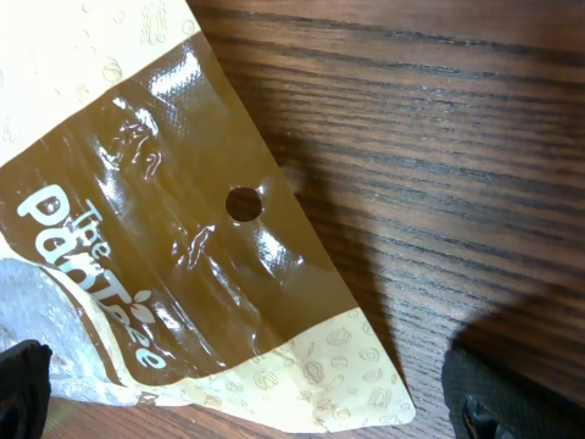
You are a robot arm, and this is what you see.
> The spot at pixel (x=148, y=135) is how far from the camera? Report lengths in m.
0.094
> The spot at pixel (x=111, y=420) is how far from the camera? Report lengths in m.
0.200
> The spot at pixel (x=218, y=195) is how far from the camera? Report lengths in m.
0.099
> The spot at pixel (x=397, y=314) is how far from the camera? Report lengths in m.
0.102
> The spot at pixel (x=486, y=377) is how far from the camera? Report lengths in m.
0.082
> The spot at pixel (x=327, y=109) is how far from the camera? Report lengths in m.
0.092
